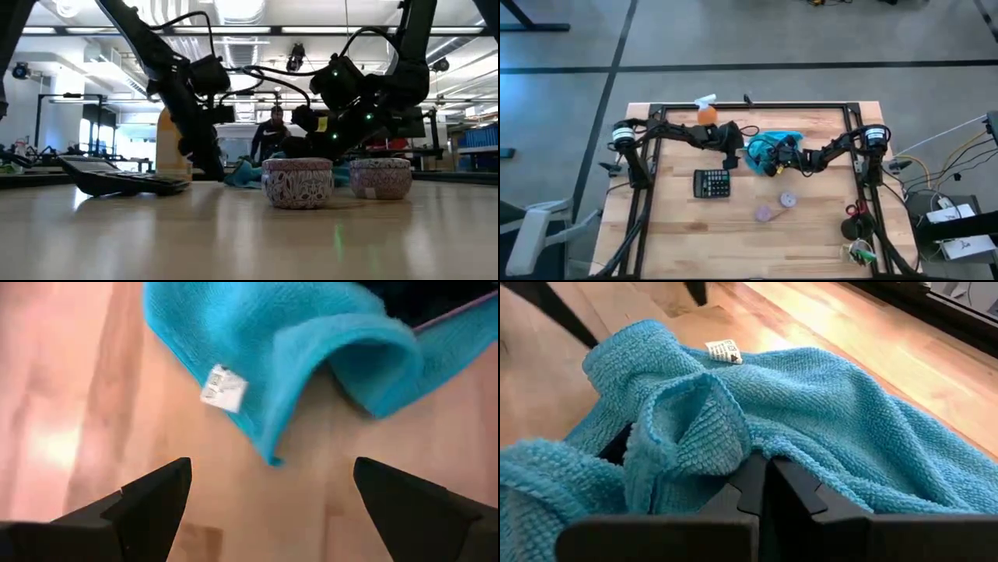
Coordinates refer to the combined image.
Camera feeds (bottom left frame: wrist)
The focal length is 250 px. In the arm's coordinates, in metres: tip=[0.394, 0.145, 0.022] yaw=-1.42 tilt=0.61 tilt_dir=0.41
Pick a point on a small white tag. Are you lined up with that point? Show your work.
Small white tag: pixel (223, 388)
Going straight down, the gripper lands at: (278, 470)
Offset right in the picture ~ -0.025 m
Offset up in the picture ~ 0.041 m
Picture right, in the arm's axes = (cos(yaw), sin(yaw)) = (cos(-1.42), sin(-1.42)) = (0.150, -0.989)
Picture up, in the arm's axes = (-sin(yaw), cos(yaw)) = (0.989, 0.150)
Move = offset right * picture right + offset up * picture up = -0.025 * (0.150, -0.989) + 0.041 * (0.989, 0.150) = (0.037, 0.031) m
Goal = tip + move = (0.394, 0.145) + (0.037, 0.031) = (0.431, 0.176) m
Length of the move = sqrt(0.037**2 + 0.031**2) = 0.048 m
Lined up (within 0.02 m)? 0.048 >= 0.02, so no
